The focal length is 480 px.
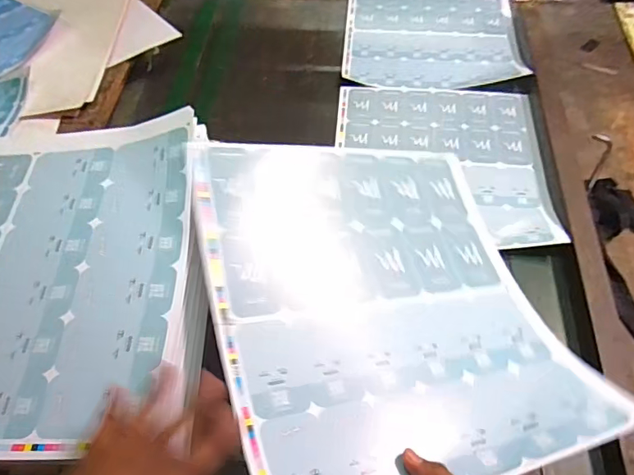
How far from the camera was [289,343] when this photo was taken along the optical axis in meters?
0.450

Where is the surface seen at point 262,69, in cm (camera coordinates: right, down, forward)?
(-12.3, -35.3, 108.5)

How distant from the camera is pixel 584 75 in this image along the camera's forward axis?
1.066 metres

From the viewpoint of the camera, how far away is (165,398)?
31.4cm

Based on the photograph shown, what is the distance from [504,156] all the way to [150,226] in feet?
2.222

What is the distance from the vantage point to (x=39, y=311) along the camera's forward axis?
0.409 m

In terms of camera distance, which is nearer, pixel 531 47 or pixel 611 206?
pixel 611 206

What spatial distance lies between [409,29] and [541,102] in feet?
1.164

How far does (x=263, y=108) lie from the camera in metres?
1.005

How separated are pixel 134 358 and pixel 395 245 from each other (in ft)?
1.033

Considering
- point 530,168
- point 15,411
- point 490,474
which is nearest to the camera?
point 15,411

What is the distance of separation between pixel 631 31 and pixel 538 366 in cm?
97.7

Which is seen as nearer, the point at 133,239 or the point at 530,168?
the point at 133,239

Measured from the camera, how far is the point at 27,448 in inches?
13.17

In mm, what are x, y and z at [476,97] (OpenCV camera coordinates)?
(302, -262, 1009)

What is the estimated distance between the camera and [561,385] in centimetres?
47.8

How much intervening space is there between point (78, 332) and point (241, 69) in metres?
0.814

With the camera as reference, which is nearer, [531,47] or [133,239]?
[133,239]

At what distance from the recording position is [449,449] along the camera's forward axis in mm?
412

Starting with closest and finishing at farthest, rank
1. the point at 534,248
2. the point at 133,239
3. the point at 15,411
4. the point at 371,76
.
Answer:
the point at 15,411, the point at 133,239, the point at 534,248, the point at 371,76

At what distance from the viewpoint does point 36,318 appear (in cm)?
40.4

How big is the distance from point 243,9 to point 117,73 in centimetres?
44.7

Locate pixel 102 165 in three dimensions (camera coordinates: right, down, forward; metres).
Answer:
(-0.240, -0.078, 0.525)
